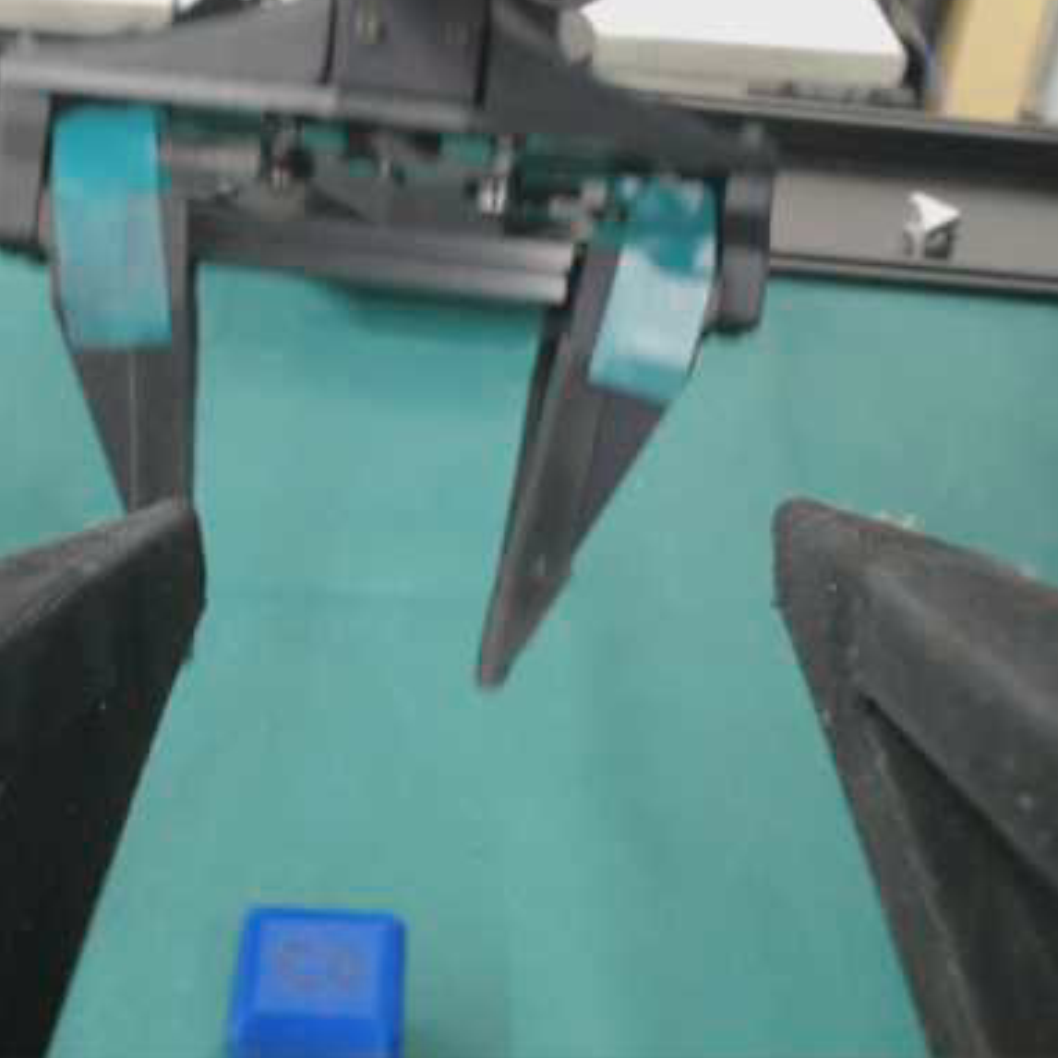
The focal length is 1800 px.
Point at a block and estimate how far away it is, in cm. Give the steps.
Position in the image: (319, 987)
Edge pixels: (234, 990), (402, 990)
Span in the image = 402 − 234 = 168 px
Actual span ≈ 3.8 cm
Depth = focal length × actual span / span in the image = 1800 × 3.8 / 168 = 40.7 cm
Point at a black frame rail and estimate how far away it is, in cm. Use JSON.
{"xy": [967, 239], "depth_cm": 83.8}
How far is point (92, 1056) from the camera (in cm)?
43.4
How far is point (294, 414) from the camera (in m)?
0.668
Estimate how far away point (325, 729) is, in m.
0.536
